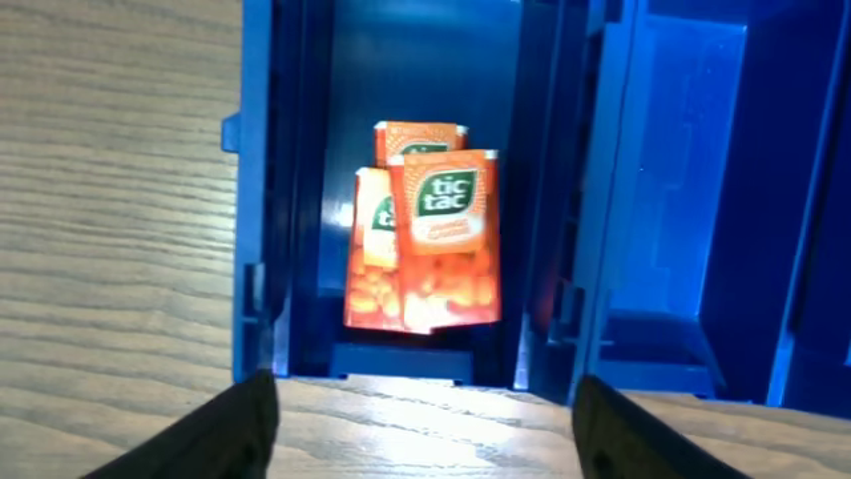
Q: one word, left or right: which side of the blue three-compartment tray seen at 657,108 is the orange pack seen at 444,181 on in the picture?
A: left
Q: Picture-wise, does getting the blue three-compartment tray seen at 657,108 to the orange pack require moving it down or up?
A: down
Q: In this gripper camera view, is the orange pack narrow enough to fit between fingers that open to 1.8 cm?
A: No
